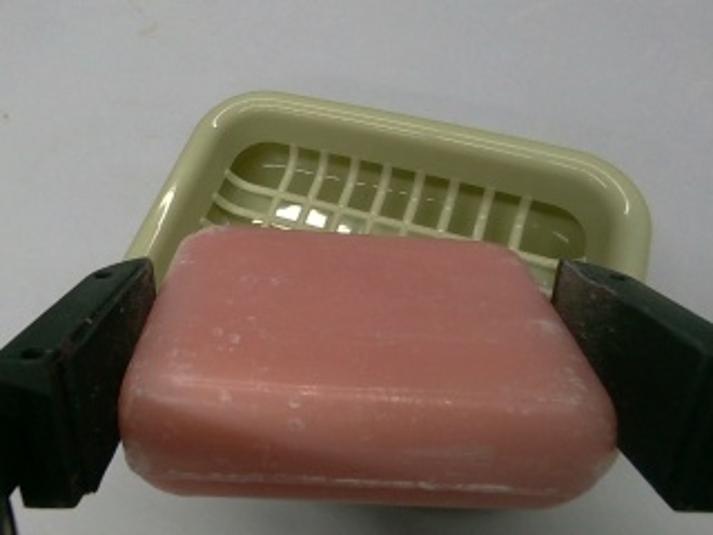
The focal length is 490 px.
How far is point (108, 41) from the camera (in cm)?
21.4
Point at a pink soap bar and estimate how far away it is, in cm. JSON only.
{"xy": [359, 371], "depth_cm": 7.0}
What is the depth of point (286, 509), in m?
0.13
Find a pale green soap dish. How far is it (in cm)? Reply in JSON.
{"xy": [297, 161], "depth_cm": 15.3}
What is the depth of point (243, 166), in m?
0.15
